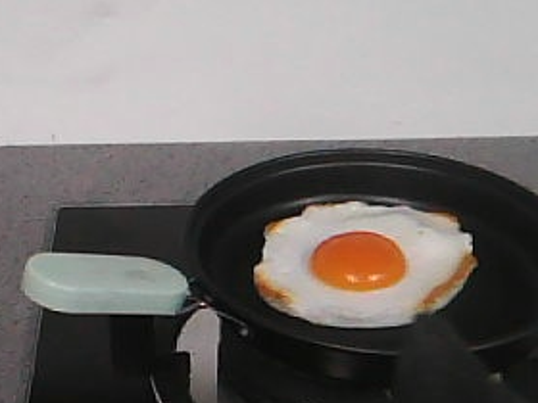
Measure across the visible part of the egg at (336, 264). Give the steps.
Actual span ≈ 9.4 cm
Endpoints: (256, 264), (475, 264)
Span in pixels = 475 - 256 = 219 px
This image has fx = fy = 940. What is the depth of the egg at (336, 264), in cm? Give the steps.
Distance = focal length * actual span / span in pixels = 940 * 9.4 / 219 = 40.3 cm
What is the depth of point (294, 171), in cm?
47.2
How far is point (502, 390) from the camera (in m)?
0.096
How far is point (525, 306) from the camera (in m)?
0.380
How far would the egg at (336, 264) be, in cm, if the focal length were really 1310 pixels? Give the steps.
Distance = focal length * actual span / span in pixels = 1310 * 9.4 / 219 = 56.2 cm
